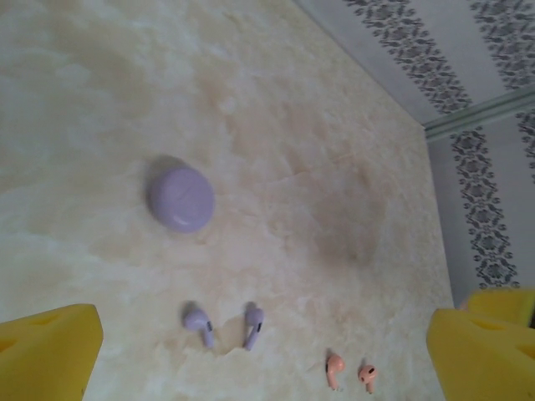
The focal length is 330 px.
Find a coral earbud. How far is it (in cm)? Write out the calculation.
Pixel: (335, 367)
Endpoints: (329, 385), (338, 356)
Size in the image = sqrt((338 - 329)**2 + (385 - 356)**2) = 30 px
True size ~ 3.0 cm
Distance from the camera = focal length * true size / size in the image = 330 * 3.0 / 30 = 33.0 cm
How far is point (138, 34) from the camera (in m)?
0.258
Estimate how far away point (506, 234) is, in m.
0.681
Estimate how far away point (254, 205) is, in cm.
31.1
